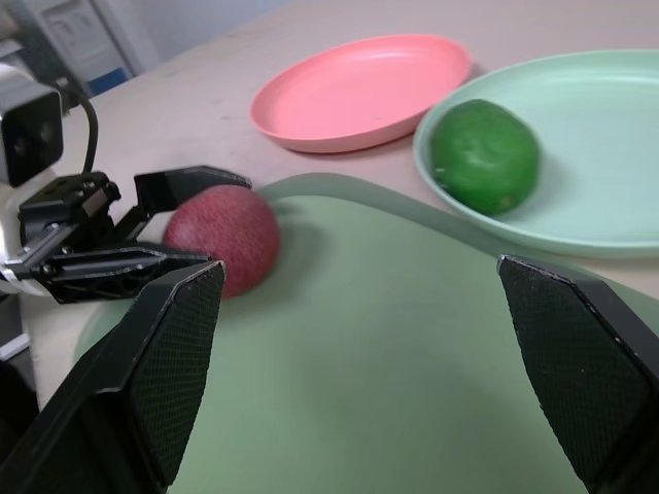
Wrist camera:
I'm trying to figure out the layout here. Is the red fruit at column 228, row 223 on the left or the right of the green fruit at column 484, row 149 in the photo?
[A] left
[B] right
[A] left
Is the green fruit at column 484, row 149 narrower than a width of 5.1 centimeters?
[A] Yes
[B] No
[B] No
